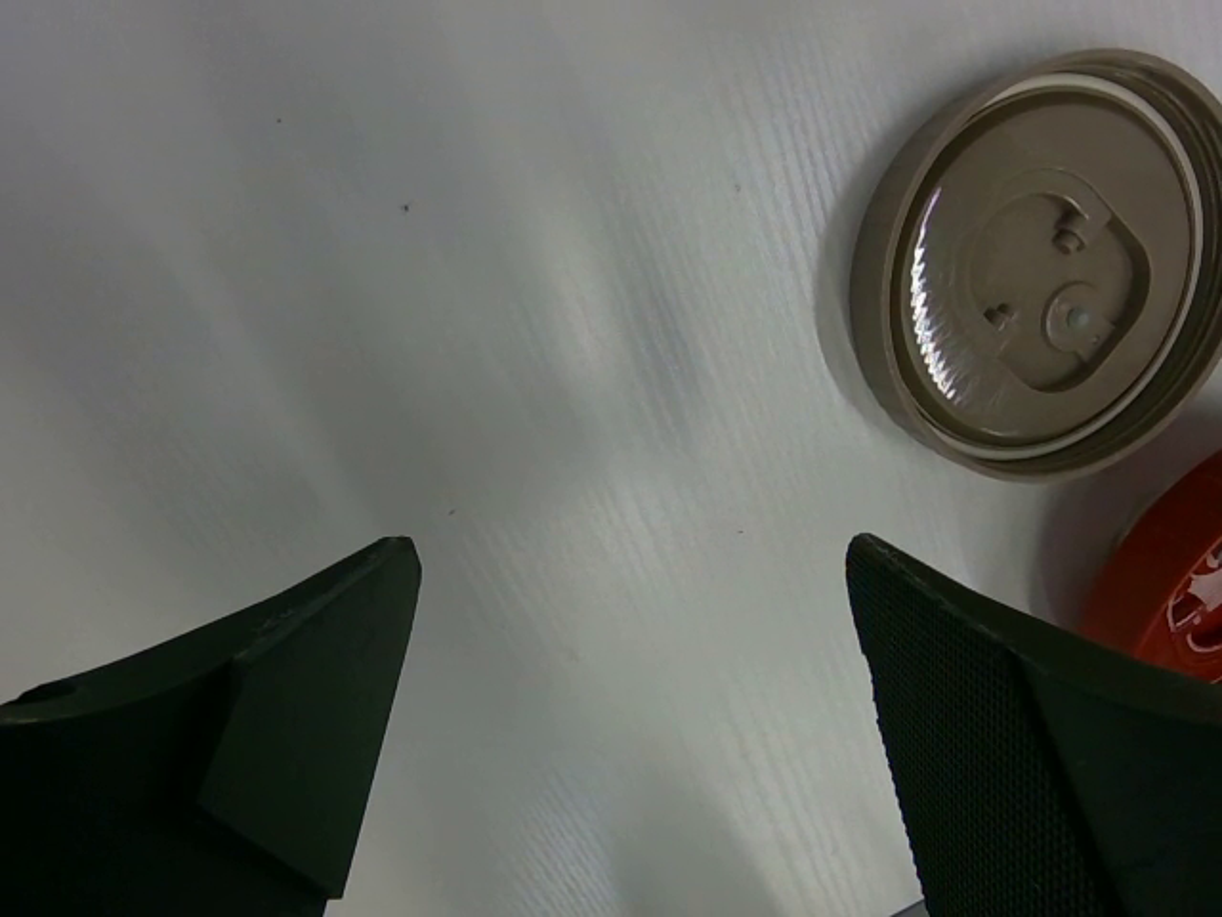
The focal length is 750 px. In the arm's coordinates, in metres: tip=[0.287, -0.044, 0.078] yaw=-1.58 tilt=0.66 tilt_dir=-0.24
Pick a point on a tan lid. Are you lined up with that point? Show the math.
Tan lid: pixel (1037, 272)
Going straight down, the gripper lands at: (589, 476)
Offset right in the image ≈ 0.130 m
Offset up in the image ≈ 0.055 m
Image right, in the arm's axes = (cos(yaw), sin(yaw)) = (cos(-1.58), sin(-1.58)) = (-0.009, -1.000)
Image up, in the arm's axes = (-sin(yaw), cos(yaw)) = (1.000, -0.009)
Move = offset right * image right + offset up * image up = 0.130 * (-0.009, -1.000) + 0.055 * (1.000, -0.009) = (0.054, -0.130) m
Target = tip + move = (0.287, -0.044) + (0.054, -0.130) = (0.341, -0.174) m
Distance to move = sqrt(0.054^2 + (-0.130)^2) = 0.141 m
Lined up (within 0.02 m)? 0.141 >= 0.02, so no
